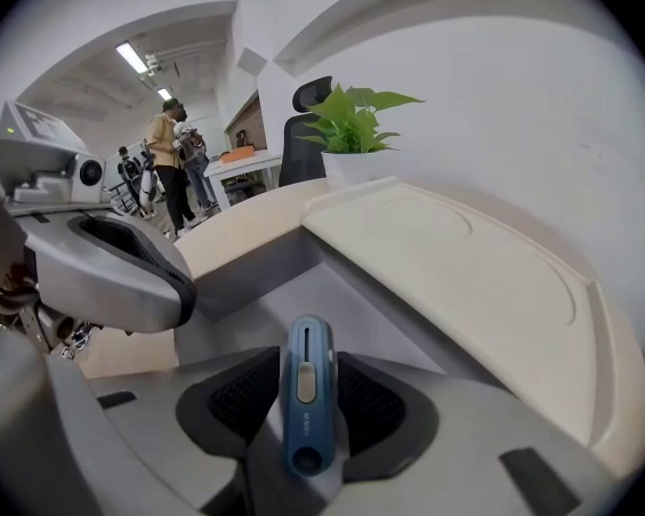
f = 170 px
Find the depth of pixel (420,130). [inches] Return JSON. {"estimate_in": 20.7}
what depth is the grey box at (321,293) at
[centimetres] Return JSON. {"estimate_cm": 17.3}
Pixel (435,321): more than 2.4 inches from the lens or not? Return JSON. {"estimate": true}
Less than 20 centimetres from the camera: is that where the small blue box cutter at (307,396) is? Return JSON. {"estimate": true}
